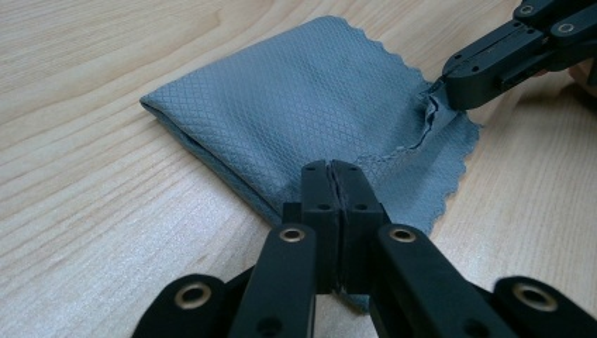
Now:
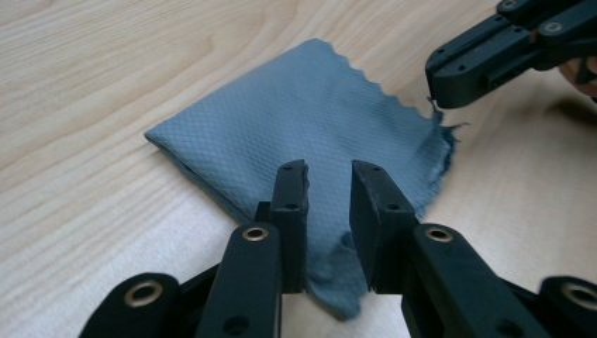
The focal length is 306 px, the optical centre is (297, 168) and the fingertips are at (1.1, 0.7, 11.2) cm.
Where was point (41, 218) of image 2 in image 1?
[22, 190]
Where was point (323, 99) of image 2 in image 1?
[338, 68]
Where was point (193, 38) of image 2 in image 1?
[200, 12]
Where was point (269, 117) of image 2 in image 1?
[278, 82]
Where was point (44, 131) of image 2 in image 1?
[31, 97]
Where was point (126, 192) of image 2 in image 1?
[119, 165]
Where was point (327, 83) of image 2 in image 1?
[343, 53]
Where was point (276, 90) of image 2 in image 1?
[286, 57]
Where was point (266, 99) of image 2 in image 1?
[275, 64]
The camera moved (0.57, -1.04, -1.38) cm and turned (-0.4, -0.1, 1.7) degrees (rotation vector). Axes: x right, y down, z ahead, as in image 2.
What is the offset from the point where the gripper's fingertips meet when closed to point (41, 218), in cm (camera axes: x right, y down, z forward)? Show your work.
In image 1: (22, 190)
Lens distortion: small
With the camera's turn undone = (22, 190) rotated by (0.4, 0.1, -1.7) degrees = (24, 196)
Shift in y = 196 − 218 = -22 px
Pixels from centre = 196 − 168 = 28 px
Depth = (focal length × move down − pixels from centre × move ahead) / shift = (306 × (-1.04) − 28 × (-1.38)) / (-22) = (-318.24 − (-38.64)) / (-22) = -279.6 / (-22) = 12.7 cm
Right of the camera = (x − centre x) × depth / focal length = (41 − 297) × 12.7 / 306 = -10.6 cm
Down from the camera = (y − centre y) × depth / focal length = (218 − 168) × 12.7 / 306 = 2.1 cm
Offset = (right, down, depth) − fingertips = (-10.6, 2.1, 12.7) − (1.1, 0.7, 11.2) = (-11.7, 1.4, 1.5) cm
Would closing now pinch that exact spot? no
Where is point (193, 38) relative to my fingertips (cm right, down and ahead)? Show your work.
In image 1: (200, 12)
Lens distortion: small
With the camera's turn undone = (200, 12) rotated by (0.4, 0.1, -1.7) degrees = (196, 12)
Shift in y = 12 − 38 = -26 px
Pixels from centre = 12 − 168 = -156 px
Depth = (focal length × move down − pixels from centre × move ahead) / shift = (306 × (-1.04) − (-156) × (-1.38)) / (-26) = (-318.24 − 215.28) / (-26) = -533.52 / (-26) = 20.5 cm
Right of the camera = (x − centre x) × depth / focal length = (193 − 297) × 20.5 / 306 = -7.0 cm
Down from the camera = (y − centre y) × depth / focal length = (38 − 168) × 20.5 / 306 = -8.7 cm
Offset = (right, down, depth) − fingertips = (-7.0, -8.7, 20.5) − (1.1, 0.7, 11.2) = (-8.1, -9.4, 9.3) cm
Would closing now pinch that exact spot? no
